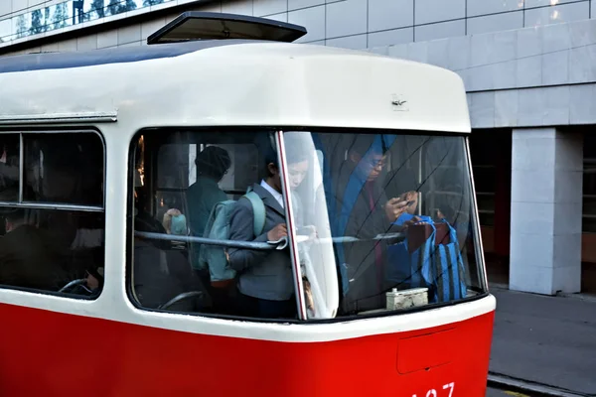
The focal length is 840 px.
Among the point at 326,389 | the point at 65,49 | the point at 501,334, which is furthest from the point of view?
the point at 65,49

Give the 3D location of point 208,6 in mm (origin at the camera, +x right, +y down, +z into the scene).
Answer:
(-2067, -4419, 19422)

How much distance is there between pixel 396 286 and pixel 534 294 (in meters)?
9.52

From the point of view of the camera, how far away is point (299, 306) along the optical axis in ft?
12.8

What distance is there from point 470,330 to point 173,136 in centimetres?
189

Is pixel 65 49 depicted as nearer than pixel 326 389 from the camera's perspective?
No

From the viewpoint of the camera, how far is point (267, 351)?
3898 millimetres

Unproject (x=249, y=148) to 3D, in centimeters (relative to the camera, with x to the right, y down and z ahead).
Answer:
(-23, -24, 406)

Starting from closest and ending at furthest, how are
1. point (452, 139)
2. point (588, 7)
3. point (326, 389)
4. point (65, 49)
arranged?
point (326, 389) < point (452, 139) < point (588, 7) < point (65, 49)

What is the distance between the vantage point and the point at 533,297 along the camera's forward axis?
13023mm

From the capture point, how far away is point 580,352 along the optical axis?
30.8 feet

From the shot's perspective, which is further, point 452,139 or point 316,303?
point 452,139

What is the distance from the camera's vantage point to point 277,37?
6422mm

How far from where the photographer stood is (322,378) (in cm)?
388

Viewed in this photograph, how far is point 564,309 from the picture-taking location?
12.1 metres

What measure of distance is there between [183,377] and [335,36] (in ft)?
43.9

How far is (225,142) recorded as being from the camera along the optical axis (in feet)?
13.5

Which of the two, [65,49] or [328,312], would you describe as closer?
[328,312]

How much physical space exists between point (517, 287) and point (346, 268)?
1009cm

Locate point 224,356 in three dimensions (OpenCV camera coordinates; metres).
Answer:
(-0.35, 0.75, 3.99)

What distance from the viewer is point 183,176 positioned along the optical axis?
4.24 m

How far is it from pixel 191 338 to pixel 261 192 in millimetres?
787

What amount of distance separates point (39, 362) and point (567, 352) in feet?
21.4
